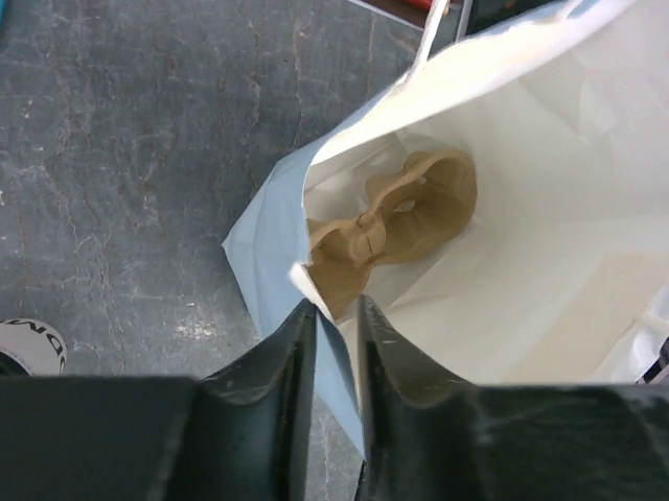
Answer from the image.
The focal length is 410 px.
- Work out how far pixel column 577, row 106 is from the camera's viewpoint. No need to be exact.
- 23 cm.
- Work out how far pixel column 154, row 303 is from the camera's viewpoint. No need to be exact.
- 35 cm.
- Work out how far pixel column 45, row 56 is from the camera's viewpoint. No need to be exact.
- 31 cm.
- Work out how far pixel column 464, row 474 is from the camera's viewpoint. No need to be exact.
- 3 cm.
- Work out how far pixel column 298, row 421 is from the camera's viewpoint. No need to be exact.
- 8 cm.
